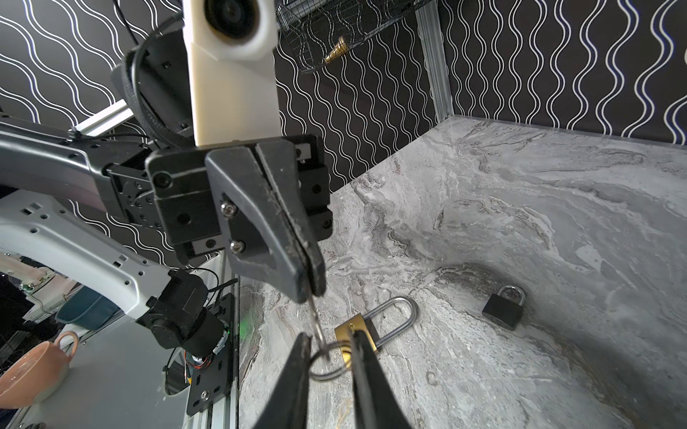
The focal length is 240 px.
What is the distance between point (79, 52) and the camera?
0.447 meters

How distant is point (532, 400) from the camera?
0.222 m

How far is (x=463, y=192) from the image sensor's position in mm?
454

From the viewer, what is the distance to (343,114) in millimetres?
666

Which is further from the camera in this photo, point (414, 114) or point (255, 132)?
point (414, 114)

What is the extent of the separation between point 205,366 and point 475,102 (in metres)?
0.835

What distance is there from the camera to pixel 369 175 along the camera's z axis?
65.2 centimetres

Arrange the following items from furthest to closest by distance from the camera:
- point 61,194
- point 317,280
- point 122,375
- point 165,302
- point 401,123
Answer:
point 401,123 → point 122,375 → point 165,302 → point 61,194 → point 317,280

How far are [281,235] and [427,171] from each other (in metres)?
0.534

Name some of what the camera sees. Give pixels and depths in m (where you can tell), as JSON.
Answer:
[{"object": "key", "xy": [315, 319]}, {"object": "black padlock", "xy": [502, 310], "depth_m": 0.274}]

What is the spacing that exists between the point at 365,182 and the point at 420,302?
0.356 m

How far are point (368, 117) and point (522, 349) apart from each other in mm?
594

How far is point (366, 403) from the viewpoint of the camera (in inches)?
2.41

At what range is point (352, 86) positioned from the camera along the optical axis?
64.6 centimetres

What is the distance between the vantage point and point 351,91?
0.648 meters

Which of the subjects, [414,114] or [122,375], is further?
[414,114]

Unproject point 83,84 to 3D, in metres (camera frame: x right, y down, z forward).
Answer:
(-0.480, -0.225, 0.465)

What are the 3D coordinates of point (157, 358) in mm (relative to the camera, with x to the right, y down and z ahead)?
(-347, 283, 480)
